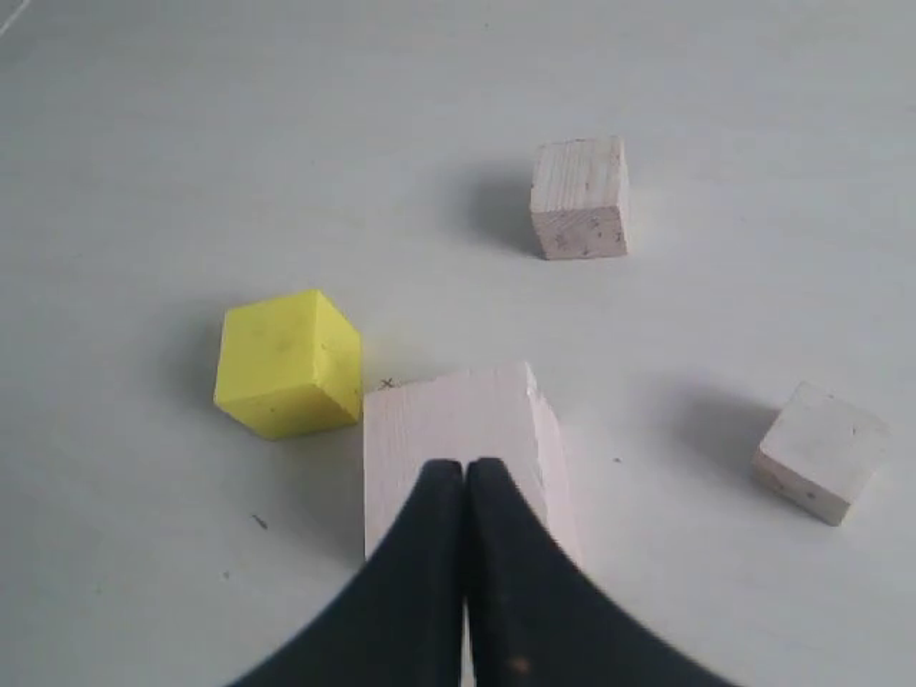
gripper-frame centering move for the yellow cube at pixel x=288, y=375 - Left: 8.8 cm; down: 8.8 cm.
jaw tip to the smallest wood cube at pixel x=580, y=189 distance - 29.9 cm.
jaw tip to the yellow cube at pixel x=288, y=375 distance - 27.3 cm.
